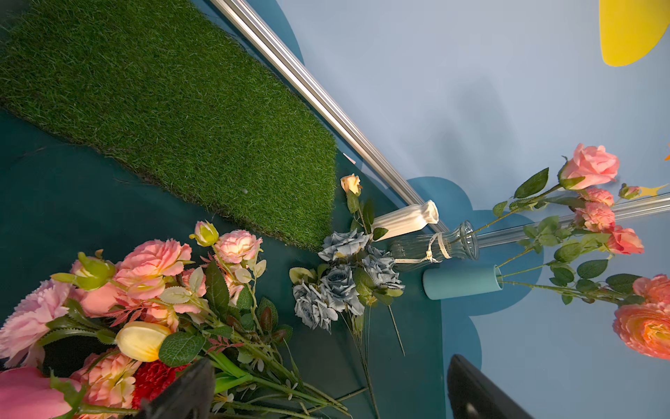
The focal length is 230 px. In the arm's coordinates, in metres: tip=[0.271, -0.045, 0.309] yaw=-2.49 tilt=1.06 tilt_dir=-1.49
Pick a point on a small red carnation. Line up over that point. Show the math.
Small red carnation: pixel (154, 376)
Where the gripper would land: (185, 334)
Offset right in the picture ≈ -0.016 m
Offset up in the picture ≈ -0.037 m
Picture right, in the arm's axes = (cos(yaw), sin(yaw)) = (cos(-2.49), sin(-2.49)) = (-0.795, -0.606)
Picture up, in the arm's axes = (-sin(yaw), cos(yaw)) = (0.606, -0.795)
Move = offset right × picture right + offset up × picture up = -0.016 × (-0.795, -0.606) + (-0.037) × (0.606, -0.795) = (-0.010, 0.039) m
Target = tip + move = (0.271, -0.045) + (-0.010, 0.039) = (0.261, -0.006) m
Length of the move = √((-0.010)² + 0.039²) = 0.040 m
Lined up already (within 0.02 m)? 0.040 ≥ 0.02, so no
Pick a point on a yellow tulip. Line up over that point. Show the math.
Yellow tulip: pixel (140, 336)
Where the gripper would land: (185, 334)
Offset right in the picture ≈ -0.037 m
Offset up in the picture ≈ -0.001 m
Picture right, in the arm's axes = (cos(yaw), sin(yaw)) = (cos(-2.49), sin(-2.49)) = (-0.795, -0.606)
Picture up, in the arm's axes = (-sin(yaw), cos(yaw)) = (0.606, -0.795)
Move = offset right × picture right + offset up × picture up = -0.037 × (-0.795, -0.606) + (-0.001) × (0.606, -0.795) = (0.029, 0.023) m
Target = tip + move = (0.271, -0.045) + (0.029, 0.023) = (0.300, -0.022) m
Length of the move = √(0.029² + 0.023²) = 0.037 m
Lined up already (within 0.02 m)? 0.037 ≥ 0.02, so no
